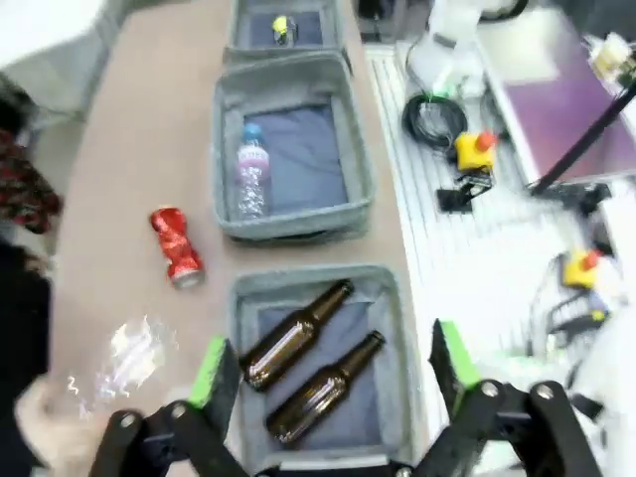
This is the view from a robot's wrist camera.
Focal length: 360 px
In the real scene, the spot at pixel (540, 203) and the spot at pixel (413, 91) are separated by 42 centimetres, point to point.
The camera depth at the spot at pixel (413, 91) is 84 centimetres.
Between the spot at pixel (540, 203) and the spot at pixel (609, 268), the one closer to the camera is the spot at pixel (609, 268).
Measured from the camera, the spot at pixel (405, 60) is 87 centimetres away.
The image puts the spot at pixel (237, 111) at a depth of 61 centimetres.
The camera sees the spot at pixel (500, 339) at a depth of 64 centimetres.
